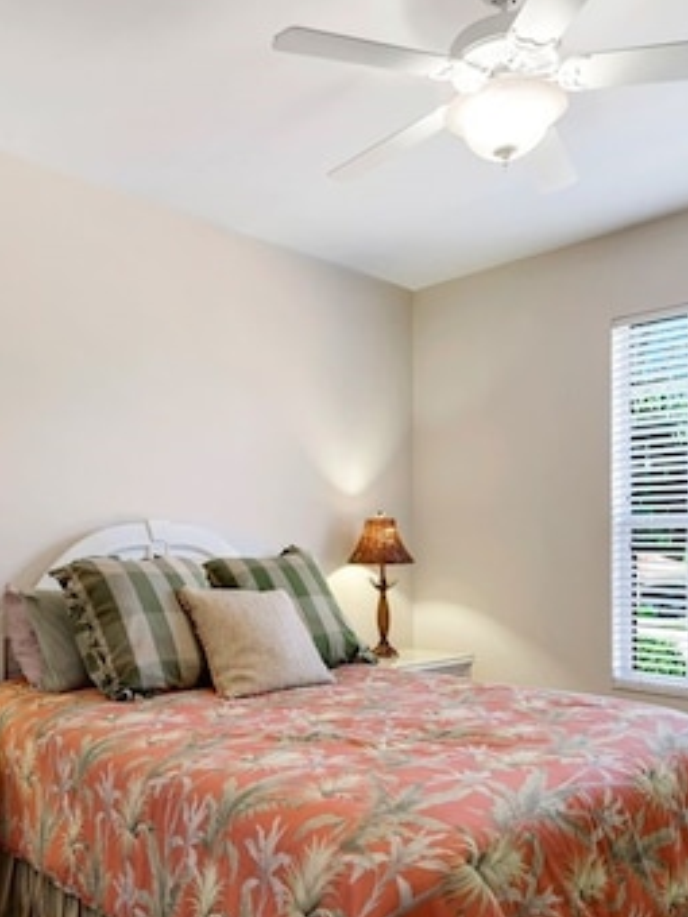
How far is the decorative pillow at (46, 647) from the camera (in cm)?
265.4
